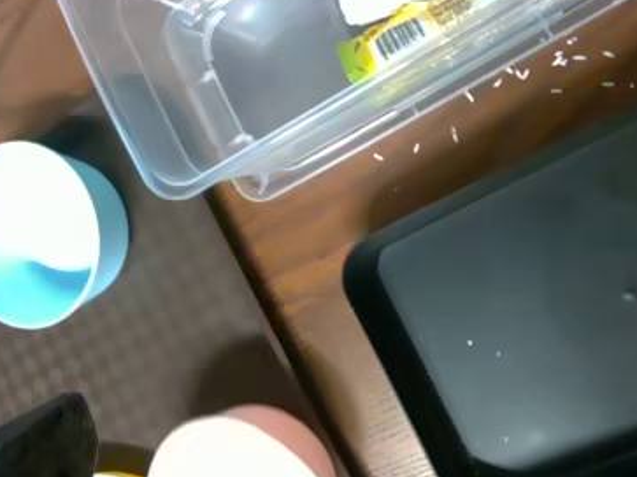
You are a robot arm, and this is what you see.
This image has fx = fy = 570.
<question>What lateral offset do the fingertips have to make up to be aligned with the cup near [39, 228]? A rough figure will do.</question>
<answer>23 cm to the left</answer>
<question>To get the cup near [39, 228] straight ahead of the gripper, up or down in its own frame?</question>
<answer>down</answer>
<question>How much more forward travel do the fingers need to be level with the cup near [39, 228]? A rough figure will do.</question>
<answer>about 30 cm</answer>
